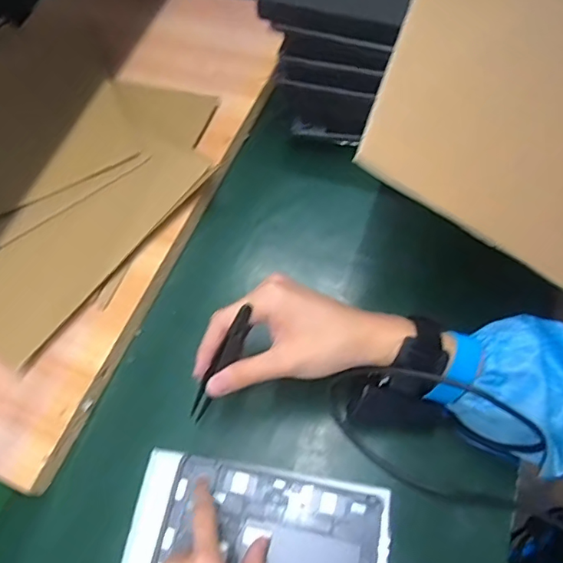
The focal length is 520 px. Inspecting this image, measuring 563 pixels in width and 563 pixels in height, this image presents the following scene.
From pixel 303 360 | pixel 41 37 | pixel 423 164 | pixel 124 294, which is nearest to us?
pixel 303 360

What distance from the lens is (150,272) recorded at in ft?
1.619

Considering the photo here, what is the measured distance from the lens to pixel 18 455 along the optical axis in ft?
1.375

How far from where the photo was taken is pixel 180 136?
1.760 ft

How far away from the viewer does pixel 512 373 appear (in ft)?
1.231

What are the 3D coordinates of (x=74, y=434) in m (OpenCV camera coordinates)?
(-0.176, 0.130, 0.437)

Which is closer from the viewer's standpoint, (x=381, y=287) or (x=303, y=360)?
(x=303, y=360)

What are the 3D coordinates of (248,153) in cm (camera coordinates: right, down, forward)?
(-3.6, -13.8, 55.6)

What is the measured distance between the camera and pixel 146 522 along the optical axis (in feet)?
1.344

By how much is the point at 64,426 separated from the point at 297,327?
221 mm

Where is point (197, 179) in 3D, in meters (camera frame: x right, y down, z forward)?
(-0.085, -0.103, 0.523)

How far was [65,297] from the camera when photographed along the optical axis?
0.481 metres

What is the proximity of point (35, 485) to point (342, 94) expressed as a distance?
0.437 m

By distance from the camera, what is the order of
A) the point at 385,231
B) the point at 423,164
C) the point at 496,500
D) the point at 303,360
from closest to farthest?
the point at 303,360
the point at 496,500
the point at 385,231
the point at 423,164

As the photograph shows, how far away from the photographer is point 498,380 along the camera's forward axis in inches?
14.94

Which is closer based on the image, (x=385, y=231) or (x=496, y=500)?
(x=496, y=500)

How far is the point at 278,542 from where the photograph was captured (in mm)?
405

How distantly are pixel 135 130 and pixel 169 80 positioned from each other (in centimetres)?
11.6

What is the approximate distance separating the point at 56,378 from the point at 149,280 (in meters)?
0.118

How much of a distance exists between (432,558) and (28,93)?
2.204 ft

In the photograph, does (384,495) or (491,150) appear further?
(491,150)

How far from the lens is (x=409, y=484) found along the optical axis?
0.416 m

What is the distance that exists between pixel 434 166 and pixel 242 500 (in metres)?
0.410
